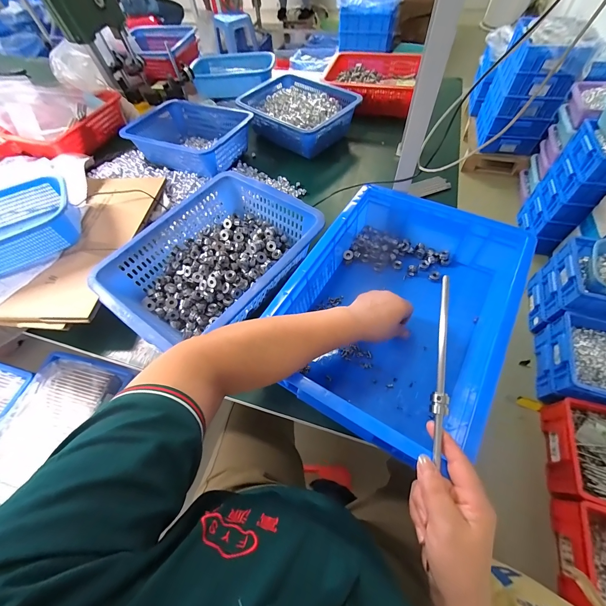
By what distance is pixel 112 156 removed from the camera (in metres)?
0.84

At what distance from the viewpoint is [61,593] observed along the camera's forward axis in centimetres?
13.3

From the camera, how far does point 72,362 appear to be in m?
0.93

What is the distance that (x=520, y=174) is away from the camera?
181.7cm

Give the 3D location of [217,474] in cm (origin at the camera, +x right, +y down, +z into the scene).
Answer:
(-16.2, 32.5, 52.7)

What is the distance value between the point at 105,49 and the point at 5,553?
126.3 centimetres

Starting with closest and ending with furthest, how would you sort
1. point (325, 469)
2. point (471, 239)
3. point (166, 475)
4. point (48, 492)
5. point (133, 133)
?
point (48, 492) → point (166, 475) → point (471, 239) → point (133, 133) → point (325, 469)

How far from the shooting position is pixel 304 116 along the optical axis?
30.22 inches

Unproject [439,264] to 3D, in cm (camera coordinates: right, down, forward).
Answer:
(27.5, -7.8, 56.1)

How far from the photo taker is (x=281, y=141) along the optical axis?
0.79 meters

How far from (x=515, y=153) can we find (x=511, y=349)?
137.4 centimetres

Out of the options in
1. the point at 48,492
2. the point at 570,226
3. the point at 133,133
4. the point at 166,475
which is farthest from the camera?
the point at 570,226

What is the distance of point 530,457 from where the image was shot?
101.2cm

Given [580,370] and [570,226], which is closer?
[580,370]

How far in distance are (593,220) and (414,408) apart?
58.10 inches

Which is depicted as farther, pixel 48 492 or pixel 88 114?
pixel 88 114

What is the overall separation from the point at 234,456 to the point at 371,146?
86.9 centimetres

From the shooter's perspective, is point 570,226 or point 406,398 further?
point 570,226

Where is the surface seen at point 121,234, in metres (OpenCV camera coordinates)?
(-0.400, -0.152, 0.616)

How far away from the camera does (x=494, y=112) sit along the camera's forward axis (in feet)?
5.62

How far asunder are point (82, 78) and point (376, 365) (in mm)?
1155

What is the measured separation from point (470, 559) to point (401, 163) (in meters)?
0.53

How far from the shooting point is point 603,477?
0.87 m
